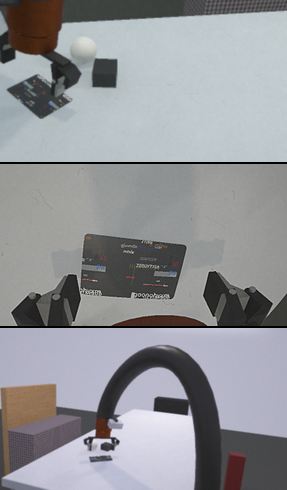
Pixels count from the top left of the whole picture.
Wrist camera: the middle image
Q1. How much reach is still needed along the approach axis to get level with the card? Use millimetres. Number only.
A1. 35

Q2. Which side of the fingers is the card on, and how far over? Use millimetres. Number only. Use signs: + is right.
A2. -8

